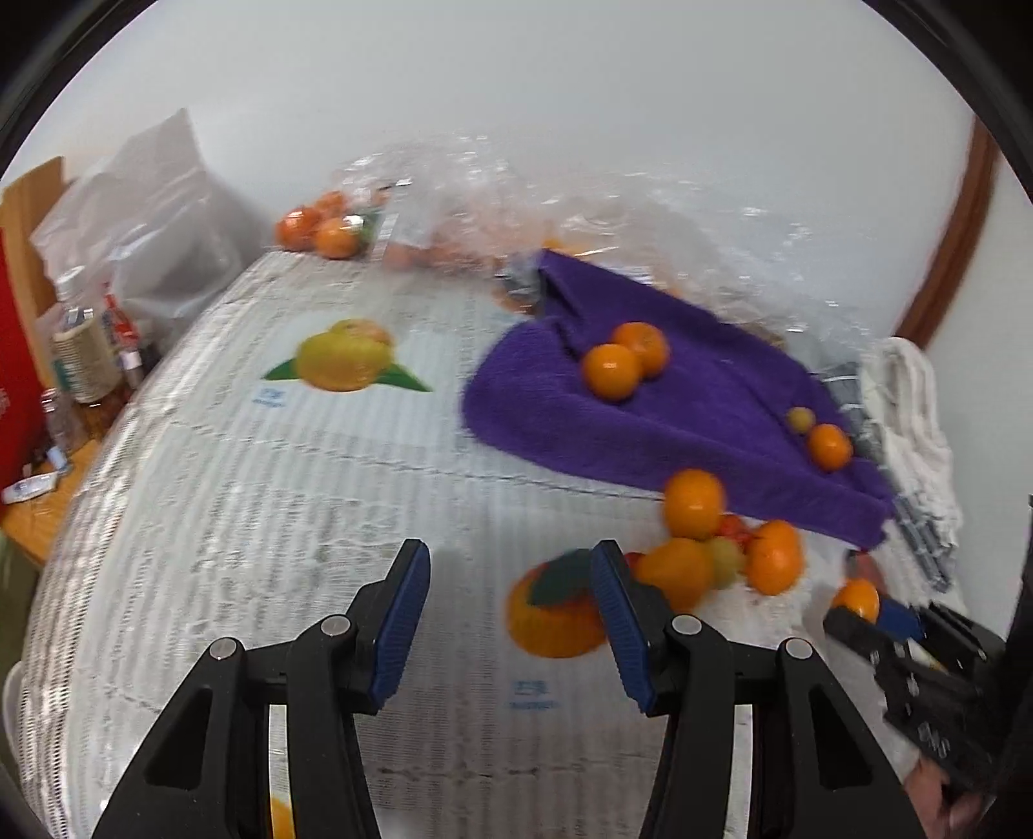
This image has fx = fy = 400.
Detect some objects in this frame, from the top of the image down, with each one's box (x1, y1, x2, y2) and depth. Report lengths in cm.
- clear plastic bag: [334, 136, 871, 370]; 26.4 cm
- purple towel: [463, 252, 892, 548]; 29.0 cm
- red small fruit: [717, 513, 753, 551]; 17.3 cm
- green round fruit: [706, 536, 746, 589]; 15.6 cm

